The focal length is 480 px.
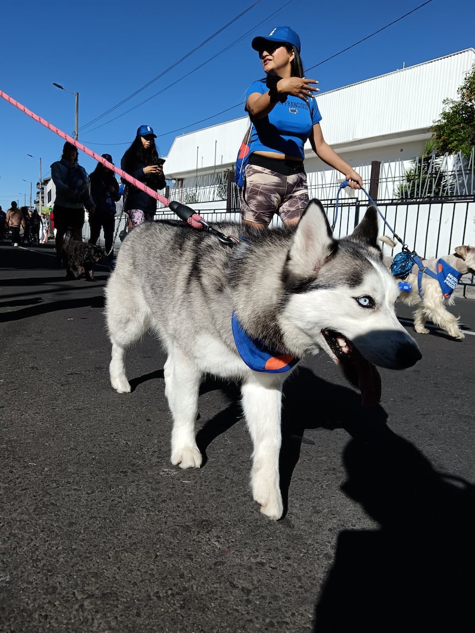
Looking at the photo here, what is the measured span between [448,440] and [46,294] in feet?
22.6

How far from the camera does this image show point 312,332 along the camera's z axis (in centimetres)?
206

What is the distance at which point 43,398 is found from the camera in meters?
3.28

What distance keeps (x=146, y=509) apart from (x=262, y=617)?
0.73m

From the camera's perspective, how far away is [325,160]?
4.12 meters

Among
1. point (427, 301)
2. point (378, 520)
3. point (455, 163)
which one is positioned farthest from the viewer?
point (455, 163)

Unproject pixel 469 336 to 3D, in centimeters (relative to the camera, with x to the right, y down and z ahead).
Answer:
(314, 27, 651)

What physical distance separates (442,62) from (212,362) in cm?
2890

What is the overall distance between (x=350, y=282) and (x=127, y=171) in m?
4.91

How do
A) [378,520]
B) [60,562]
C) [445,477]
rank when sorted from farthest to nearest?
[445,477], [378,520], [60,562]

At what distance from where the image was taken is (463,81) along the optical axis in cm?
2388

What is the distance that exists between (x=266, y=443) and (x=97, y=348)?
118 inches

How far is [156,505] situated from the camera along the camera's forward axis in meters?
2.07

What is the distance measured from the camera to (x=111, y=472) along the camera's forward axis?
7.63 feet

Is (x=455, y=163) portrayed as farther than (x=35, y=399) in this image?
Yes

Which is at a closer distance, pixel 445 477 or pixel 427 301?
pixel 445 477

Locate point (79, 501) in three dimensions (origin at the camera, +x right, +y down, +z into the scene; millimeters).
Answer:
(-671, 787, 2053)

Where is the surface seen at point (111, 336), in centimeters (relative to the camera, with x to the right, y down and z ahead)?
(-94, 15, 360)

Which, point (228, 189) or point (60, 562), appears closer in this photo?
point (60, 562)

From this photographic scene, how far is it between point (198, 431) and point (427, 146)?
73.5ft

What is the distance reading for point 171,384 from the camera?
2.57 metres

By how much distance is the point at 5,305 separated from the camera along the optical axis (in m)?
6.71

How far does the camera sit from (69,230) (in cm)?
1021
